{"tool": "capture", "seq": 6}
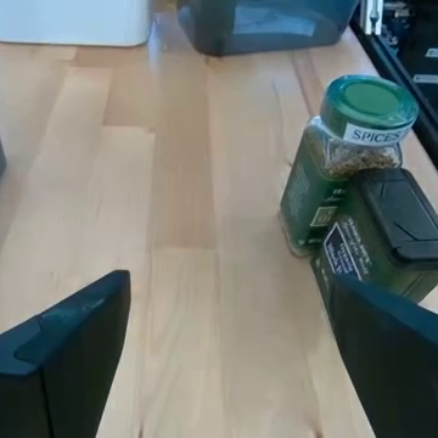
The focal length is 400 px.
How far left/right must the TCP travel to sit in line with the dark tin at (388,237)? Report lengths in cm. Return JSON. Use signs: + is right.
{"right_cm": 7.9}
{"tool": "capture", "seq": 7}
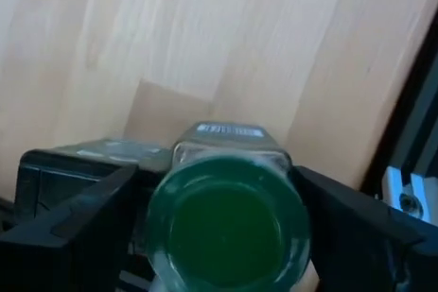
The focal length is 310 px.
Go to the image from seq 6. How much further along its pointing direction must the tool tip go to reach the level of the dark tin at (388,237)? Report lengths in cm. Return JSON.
{"answer_cm": 6.5}
